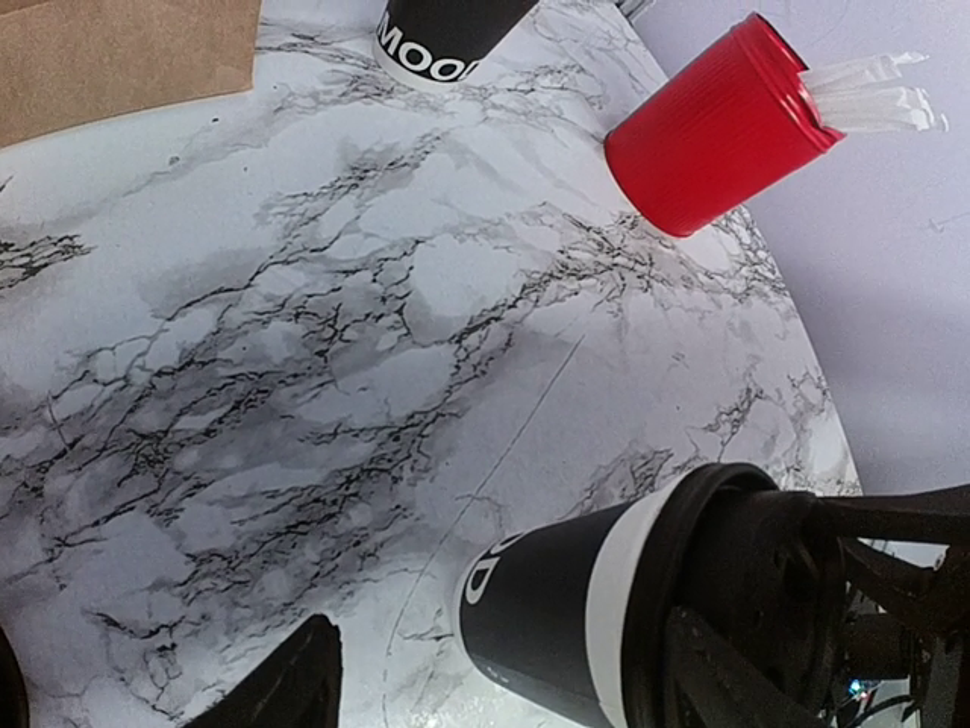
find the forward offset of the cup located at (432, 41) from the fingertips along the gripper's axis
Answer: 226mm
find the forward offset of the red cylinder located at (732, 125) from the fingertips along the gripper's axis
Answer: 252mm
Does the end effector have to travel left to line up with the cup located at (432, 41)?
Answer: yes
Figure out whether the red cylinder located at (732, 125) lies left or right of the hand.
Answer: right
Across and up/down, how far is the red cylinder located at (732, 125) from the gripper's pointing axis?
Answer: 149mm to the right; 116mm up
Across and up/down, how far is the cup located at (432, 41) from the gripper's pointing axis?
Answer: 35mm to the left; 152mm up
